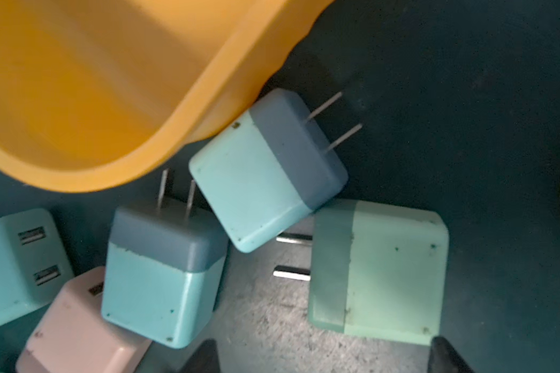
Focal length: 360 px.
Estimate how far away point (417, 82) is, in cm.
13.9
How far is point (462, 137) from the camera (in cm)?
13.7
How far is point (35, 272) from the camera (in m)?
0.156
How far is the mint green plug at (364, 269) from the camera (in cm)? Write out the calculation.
Real size ≈ 4.5 cm
Endpoints: (310, 262), (444, 280)
Size in pixels = √((444 - 310)² + (280 - 262)²) = 135 px
Distance = focal length · real size / size in pixels = 360 · 4.5 / 135 = 12.0 cm
